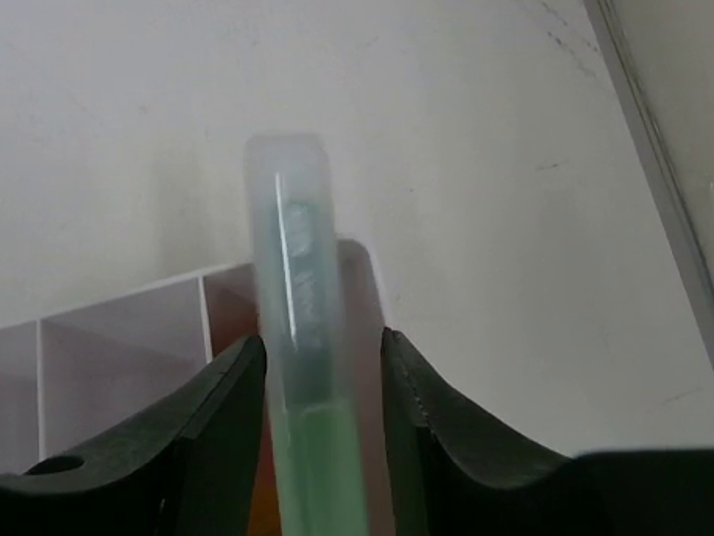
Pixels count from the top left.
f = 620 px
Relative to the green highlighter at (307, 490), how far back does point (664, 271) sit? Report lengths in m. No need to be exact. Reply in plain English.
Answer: The gap is 0.22 m.
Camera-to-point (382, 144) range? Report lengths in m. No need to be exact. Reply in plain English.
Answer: It's roughly 0.35 m from the lens.
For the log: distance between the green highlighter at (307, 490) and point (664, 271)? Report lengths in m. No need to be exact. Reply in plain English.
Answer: It comes to 0.30 m.
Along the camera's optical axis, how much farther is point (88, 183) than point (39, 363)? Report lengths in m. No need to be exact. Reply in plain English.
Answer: Close to 0.12 m.
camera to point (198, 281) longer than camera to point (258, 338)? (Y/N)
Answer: Y
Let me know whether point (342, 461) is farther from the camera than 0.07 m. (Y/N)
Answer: Y
